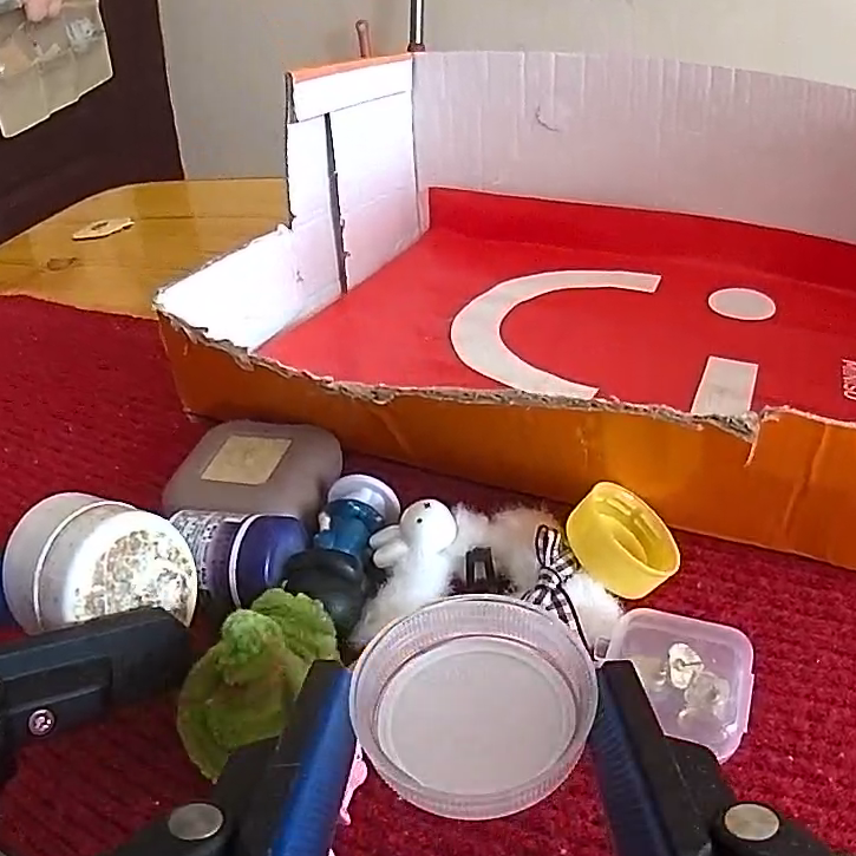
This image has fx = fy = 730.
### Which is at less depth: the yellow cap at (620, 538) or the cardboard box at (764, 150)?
yellow cap

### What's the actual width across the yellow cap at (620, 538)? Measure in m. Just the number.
0.029

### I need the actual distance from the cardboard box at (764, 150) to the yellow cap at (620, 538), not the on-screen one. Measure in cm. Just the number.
23.9

